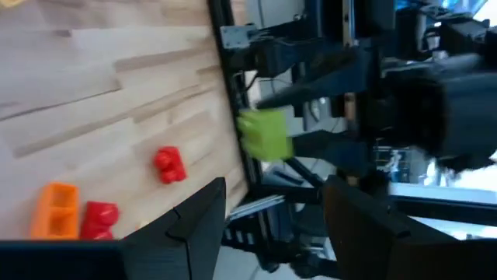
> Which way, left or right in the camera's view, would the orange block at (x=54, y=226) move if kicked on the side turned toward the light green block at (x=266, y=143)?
left
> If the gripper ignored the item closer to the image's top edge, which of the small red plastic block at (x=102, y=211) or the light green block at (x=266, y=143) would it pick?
the small red plastic block
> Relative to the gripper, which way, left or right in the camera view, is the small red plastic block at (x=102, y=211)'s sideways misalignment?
left
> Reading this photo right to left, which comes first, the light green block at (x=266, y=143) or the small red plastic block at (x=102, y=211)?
the light green block
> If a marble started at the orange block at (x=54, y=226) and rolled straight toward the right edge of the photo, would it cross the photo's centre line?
yes
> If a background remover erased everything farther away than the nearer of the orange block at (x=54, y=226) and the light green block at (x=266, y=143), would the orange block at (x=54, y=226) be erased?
yes
